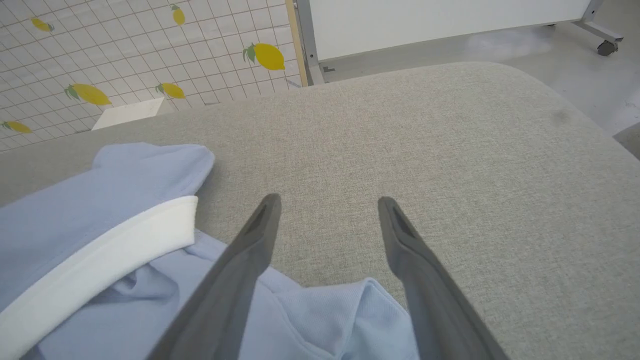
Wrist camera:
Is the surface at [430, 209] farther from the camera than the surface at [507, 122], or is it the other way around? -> The surface at [507, 122]
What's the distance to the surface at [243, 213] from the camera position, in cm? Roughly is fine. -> Around 21 cm
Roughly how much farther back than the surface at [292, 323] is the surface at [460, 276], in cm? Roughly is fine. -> Around 2 cm
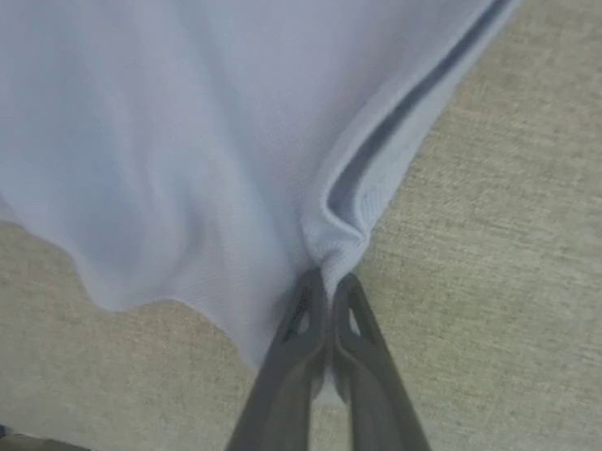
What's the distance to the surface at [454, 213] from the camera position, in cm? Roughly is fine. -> Around 9 cm
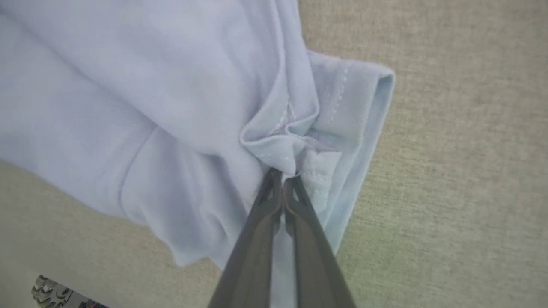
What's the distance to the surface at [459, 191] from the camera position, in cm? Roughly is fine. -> Around 10 cm
